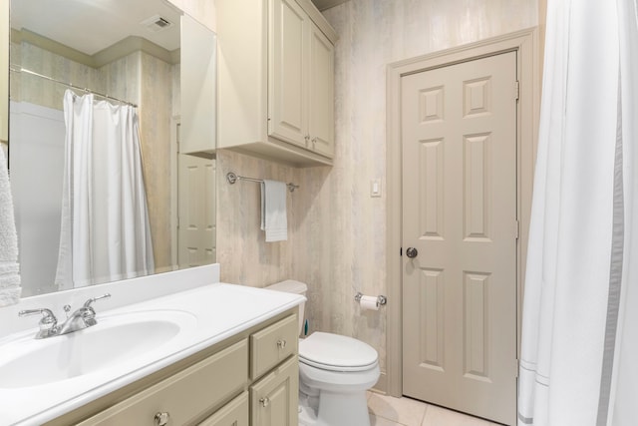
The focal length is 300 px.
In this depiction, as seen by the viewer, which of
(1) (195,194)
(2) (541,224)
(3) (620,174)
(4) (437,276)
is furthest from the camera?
(4) (437,276)

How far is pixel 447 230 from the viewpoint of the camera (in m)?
1.76

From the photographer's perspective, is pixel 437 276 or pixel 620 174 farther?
pixel 437 276

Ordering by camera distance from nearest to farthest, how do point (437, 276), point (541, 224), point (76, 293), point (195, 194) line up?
point (541, 224) < point (76, 293) < point (195, 194) < point (437, 276)

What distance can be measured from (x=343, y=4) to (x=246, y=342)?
7.33ft

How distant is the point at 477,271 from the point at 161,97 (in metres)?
1.85

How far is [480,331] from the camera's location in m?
1.69

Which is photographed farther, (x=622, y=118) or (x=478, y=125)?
(x=478, y=125)

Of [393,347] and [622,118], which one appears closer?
[622,118]

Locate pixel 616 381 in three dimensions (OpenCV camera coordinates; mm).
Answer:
(509, 288, 505)

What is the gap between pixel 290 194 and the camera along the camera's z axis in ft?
7.18

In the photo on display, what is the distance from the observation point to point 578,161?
55 cm

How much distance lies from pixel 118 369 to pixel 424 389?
1.77 meters

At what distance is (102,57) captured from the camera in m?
1.09

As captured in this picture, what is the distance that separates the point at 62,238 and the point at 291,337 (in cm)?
87

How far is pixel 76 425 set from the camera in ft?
1.83

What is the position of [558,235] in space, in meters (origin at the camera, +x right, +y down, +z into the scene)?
(0.47, 0.05, 0.58)

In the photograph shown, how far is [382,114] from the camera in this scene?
194cm

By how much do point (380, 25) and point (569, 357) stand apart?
2.06 metres

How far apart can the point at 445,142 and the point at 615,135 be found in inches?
51.8

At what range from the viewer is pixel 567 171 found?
57 cm

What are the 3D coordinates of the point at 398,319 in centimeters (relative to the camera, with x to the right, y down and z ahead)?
(50, 68, 188)

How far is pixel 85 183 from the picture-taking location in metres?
1.05
